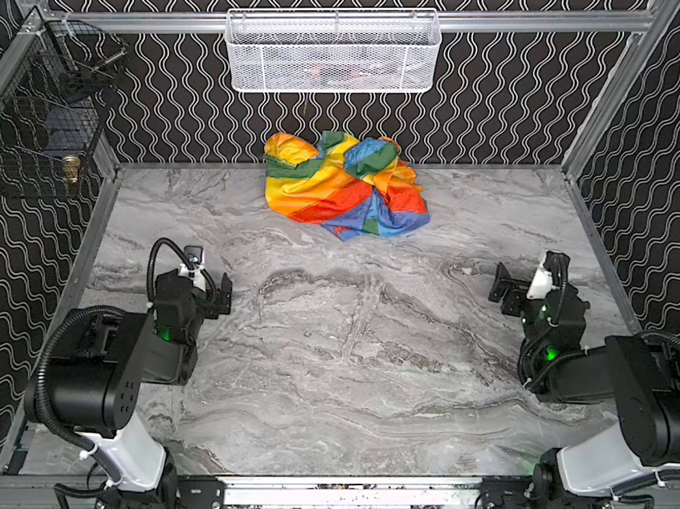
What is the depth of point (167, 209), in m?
1.139
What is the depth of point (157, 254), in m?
0.723
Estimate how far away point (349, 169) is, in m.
1.137
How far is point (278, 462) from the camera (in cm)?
80.3
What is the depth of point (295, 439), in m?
0.822
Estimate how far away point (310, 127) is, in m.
1.176
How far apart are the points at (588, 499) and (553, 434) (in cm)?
18.6
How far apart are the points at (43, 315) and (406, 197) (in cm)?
79.0
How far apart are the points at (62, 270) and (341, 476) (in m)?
0.711
